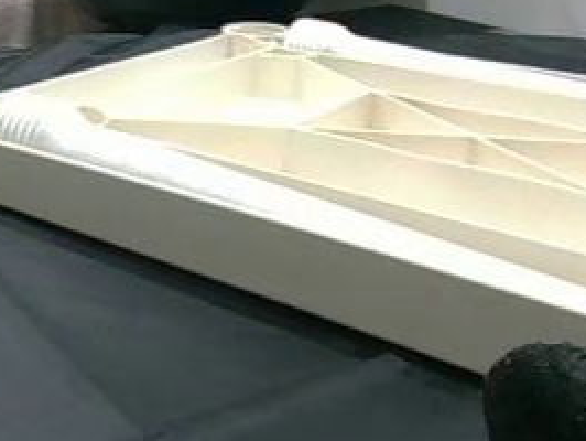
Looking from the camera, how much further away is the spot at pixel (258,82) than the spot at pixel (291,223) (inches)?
about 10.6 inches
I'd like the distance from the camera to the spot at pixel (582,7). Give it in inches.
about 36.4 inches
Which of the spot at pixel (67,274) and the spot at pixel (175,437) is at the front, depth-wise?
the spot at pixel (175,437)
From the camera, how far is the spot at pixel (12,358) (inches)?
about 12.6 inches
